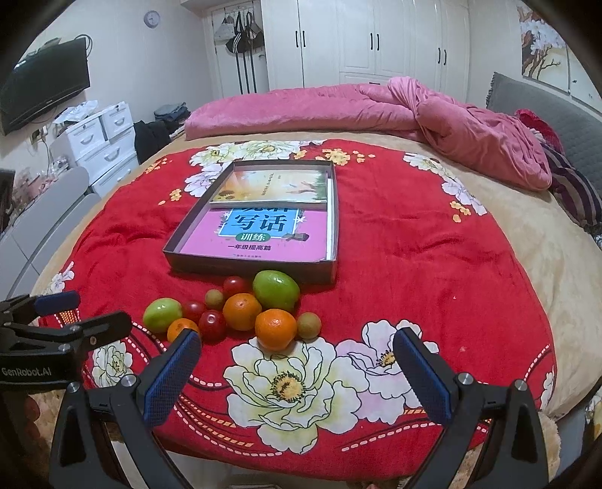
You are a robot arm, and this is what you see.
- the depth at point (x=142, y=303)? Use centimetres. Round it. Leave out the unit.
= 25
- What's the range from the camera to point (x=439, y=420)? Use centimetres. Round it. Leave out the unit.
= 6
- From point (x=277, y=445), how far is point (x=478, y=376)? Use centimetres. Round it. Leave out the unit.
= 21
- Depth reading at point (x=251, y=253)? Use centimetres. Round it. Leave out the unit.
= 30
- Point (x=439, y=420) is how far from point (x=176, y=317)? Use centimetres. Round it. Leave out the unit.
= 25
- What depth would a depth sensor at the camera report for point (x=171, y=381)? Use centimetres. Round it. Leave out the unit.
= 7
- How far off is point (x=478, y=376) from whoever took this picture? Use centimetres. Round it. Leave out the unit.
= 17
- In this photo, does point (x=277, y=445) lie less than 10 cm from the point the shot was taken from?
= nope
